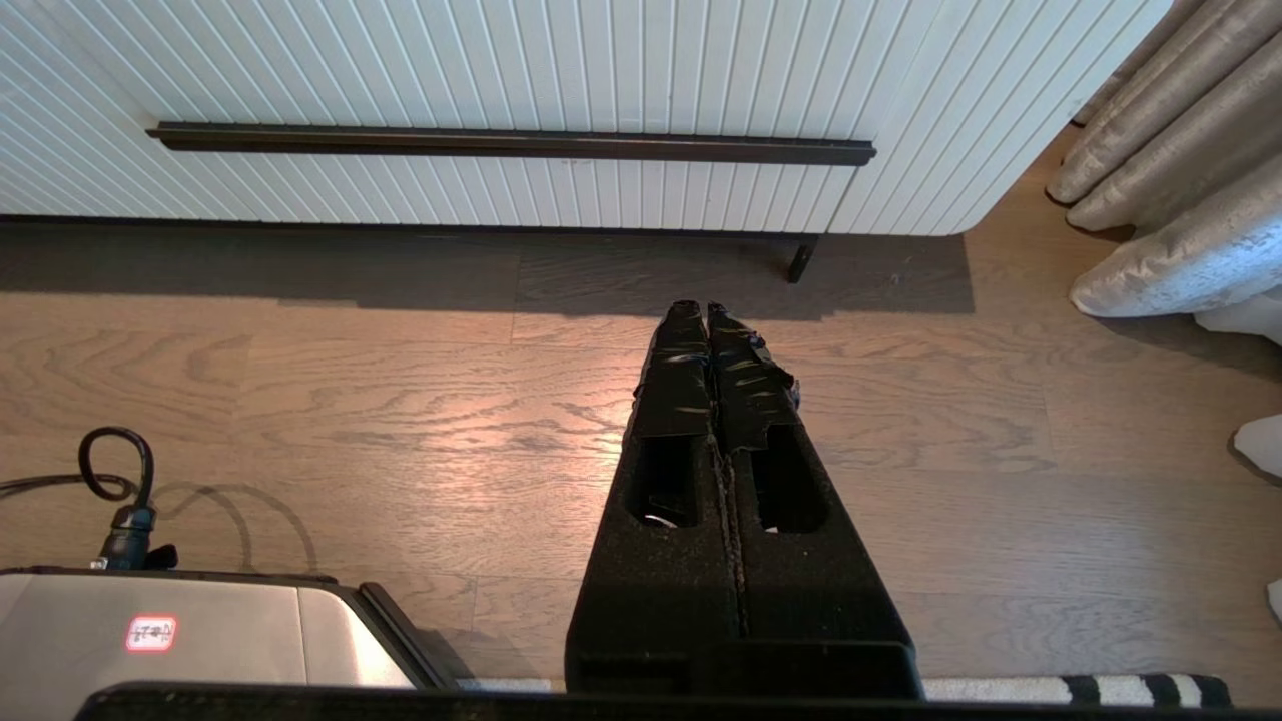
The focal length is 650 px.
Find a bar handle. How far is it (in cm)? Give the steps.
Pixel: (511, 143)
Edge pixels: (148, 136), (875, 154)
Apparent span = sqrt((875 - 148)^2 + (154 - 136)^2) = 727 px
Physical span: about 60.0 cm
Depth = focal length * physical span / apparent span = 650 * 60.0 / 727 = 53.6 cm
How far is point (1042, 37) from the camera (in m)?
0.43
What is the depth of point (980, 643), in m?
0.63
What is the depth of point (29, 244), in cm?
79.2
